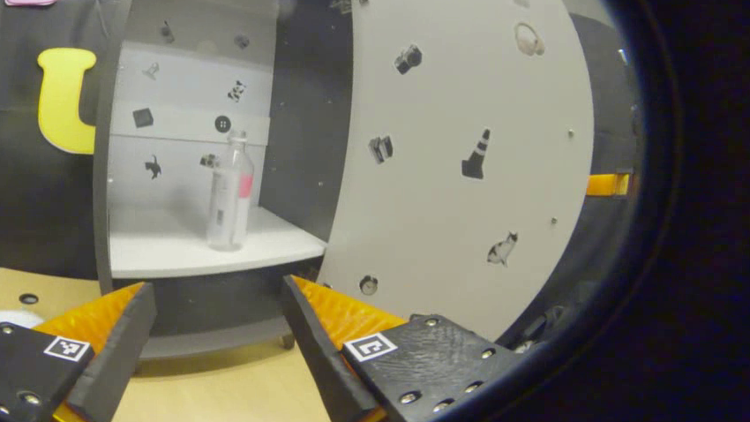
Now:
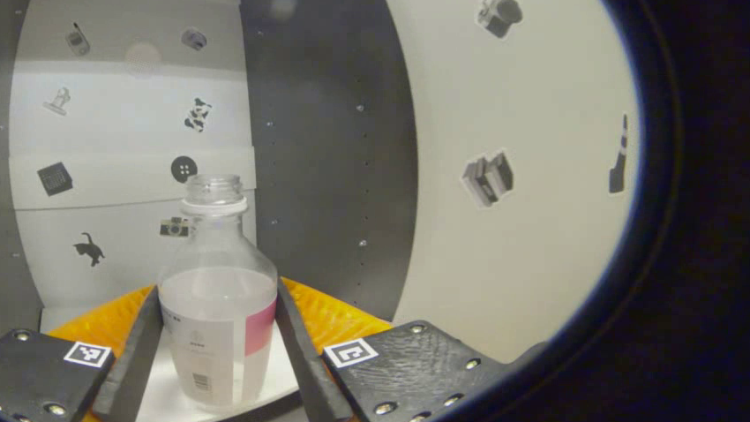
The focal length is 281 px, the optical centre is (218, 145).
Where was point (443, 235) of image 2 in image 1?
[356, 178]
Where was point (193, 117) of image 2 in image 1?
[233, 92]
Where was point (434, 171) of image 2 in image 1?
[356, 141]
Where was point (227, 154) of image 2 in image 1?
[252, 119]
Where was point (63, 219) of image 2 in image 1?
[142, 144]
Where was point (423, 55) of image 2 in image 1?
[363, 77]
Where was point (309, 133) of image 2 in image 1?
[302, 112]
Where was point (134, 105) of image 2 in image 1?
[198, 80]
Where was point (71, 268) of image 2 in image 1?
[139, 179]
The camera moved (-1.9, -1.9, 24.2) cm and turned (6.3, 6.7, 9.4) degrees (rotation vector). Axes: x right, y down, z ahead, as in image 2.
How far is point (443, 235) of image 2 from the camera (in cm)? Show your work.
Same point in image 1: (356, 178)
Lens distortion: too large to triangulate
Estimated depth ≈ 17.9 cm
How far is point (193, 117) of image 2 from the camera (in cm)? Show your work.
Same point in image 1: (233, 92)
Lens distortion: too large to triangulate
Estimated depth ≈ 42.5 cm
